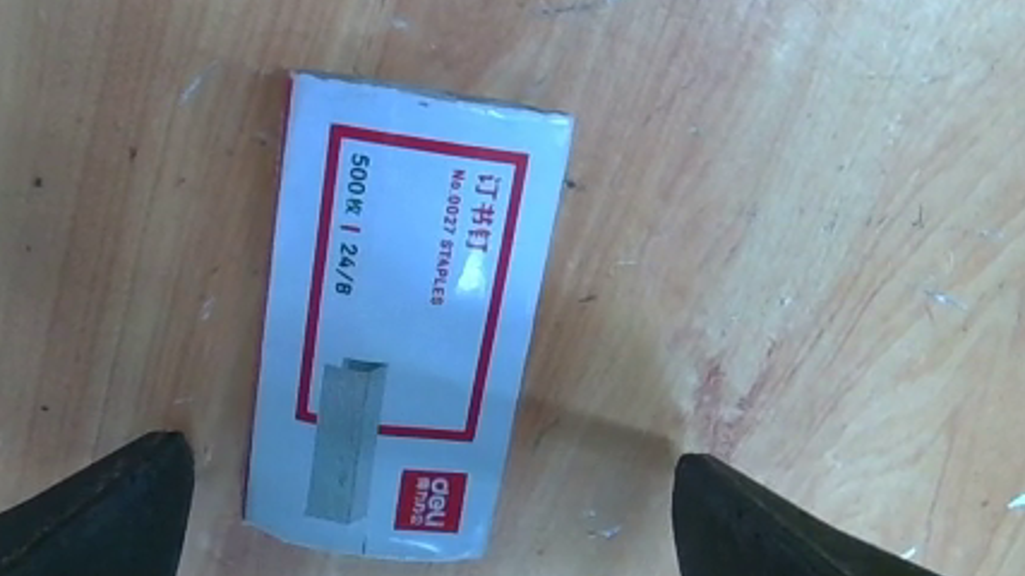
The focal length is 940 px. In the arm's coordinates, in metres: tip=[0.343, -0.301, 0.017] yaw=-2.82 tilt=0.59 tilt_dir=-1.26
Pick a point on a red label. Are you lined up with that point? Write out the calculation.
Red label: at (428, 507)
Spot straight below the gripper: (425, 463)
Gap right in the image ≈ 0.001 m
Gap up in the image ≈ -0.003 m
Image right, in the arm's axes = (cos(yaw), sin(yaw)) = (cos(-2.82), sin(-2.82)) = (-0.949, -0.316)
Image up, in the arm's axes = (-sin(yaw), cos(yaw)) = (0.316, -0.949)
Move = gap right * image right + gap up * image up = 0.001 * (-0.949, -0.316) + (-0.003) * (0.316, -0.949) = (-0.002, 0.003) m
Target = tip + move = (0.343, -0.301) + (-0.002, 0.003) = (0.341, -0.298) m
Distance to move = sqrt((-0.002)^2 + 0.003^2) = 0.004 m
Lined up (within 0.02 m)? 0.004 < 0.02, so yes
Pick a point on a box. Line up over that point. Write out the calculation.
Box: at (418, 200)
Spot straight below the gripper: (425, 463)
Gap right in the image ≈ -0.001 m
Gap up in the image ≈ 0.044 m
Image right, in the arm's axes = (cos(yaw), sin(yaw)) = (cos(-2.82), sin(-2.82)) = (-0.949, -0.316)
Image up, in the arm's axes = (-sin(yaw), cos(yaw)) = (0.316, -0.949)
Move = gap right * image right + gap up * image up = -0.001 * (-0.949, -0.316) + 0.044 * (0.316, -0.949) = (0.015, -0.041) m
Target = tip + move = (0.343, -0.301) + (0.015, -0.041) = (0.358, -0.342) m
Distance to move = sqrt(0.015^2 + (-0.041)^2) = 0.044 m
Lined up to begin with (within 0.02 m)? 0.044 >= 0.02, so no
